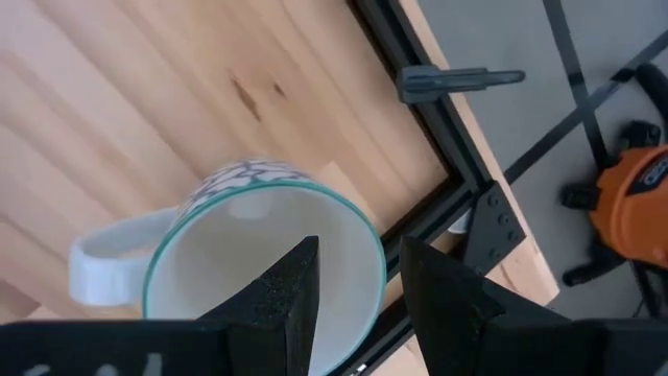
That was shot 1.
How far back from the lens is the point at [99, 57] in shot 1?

Somewhere near 17.5 cm.

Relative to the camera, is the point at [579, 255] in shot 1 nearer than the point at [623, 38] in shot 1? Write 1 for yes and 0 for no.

0

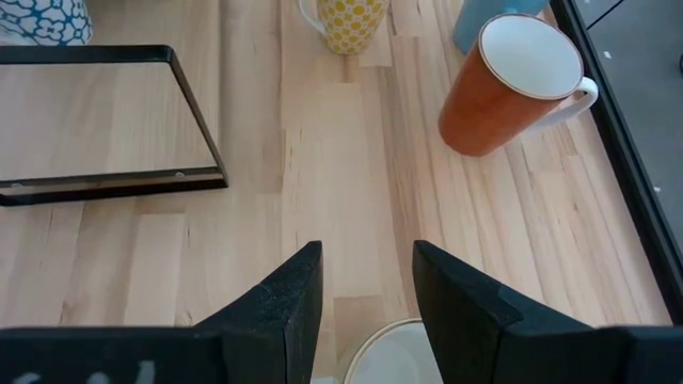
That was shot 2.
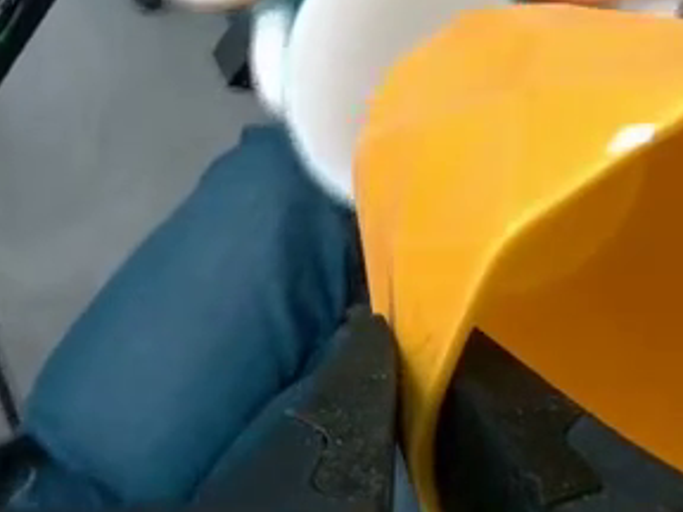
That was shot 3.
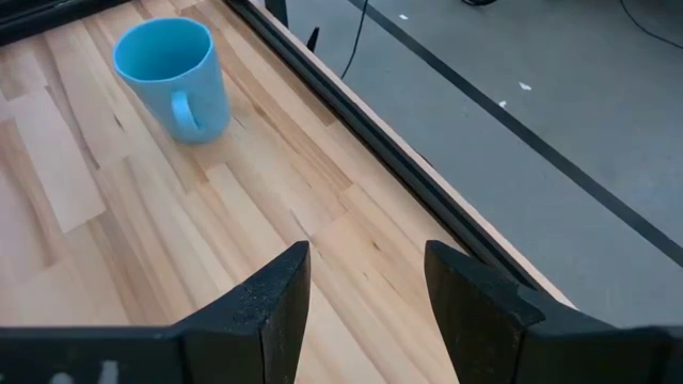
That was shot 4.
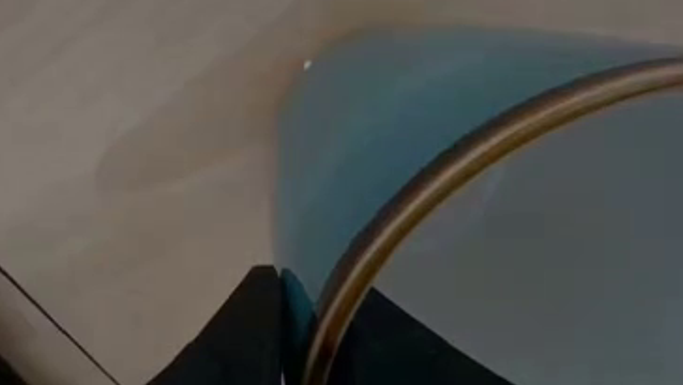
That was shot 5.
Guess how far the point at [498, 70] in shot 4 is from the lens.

Roughly 171.6 cm from the viewpoint.

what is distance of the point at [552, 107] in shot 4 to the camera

Roughly 160.5 cm from the viewpoint.

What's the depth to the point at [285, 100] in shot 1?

21.1 cm from the camera.

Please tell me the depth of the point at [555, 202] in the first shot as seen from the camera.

132.7 cm.

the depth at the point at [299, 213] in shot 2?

About 34.3 cm from the camera.

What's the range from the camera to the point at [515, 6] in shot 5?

Its depth is about 19.9 cm.

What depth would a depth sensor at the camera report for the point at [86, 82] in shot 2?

That's 32.0 cm.

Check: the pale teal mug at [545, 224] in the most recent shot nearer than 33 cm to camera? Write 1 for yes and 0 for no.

1

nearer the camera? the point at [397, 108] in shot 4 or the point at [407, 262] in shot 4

The point at [407, 262] in shot 4, it seems.

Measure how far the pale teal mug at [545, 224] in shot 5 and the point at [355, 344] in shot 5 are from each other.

Around 12.3 cm.

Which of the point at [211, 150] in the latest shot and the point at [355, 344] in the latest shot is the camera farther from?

The point at [211, 150] in the latest shot is farther.

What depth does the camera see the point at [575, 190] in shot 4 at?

I'd estimate 138.7 cm.

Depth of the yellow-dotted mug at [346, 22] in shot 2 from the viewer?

The depth is 36.8 cm.

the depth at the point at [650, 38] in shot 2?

Roughly 179.3 cm from the viewpoint.

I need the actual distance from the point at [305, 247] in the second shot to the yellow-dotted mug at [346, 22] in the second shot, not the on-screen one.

Somewhere around 33.4 cm.

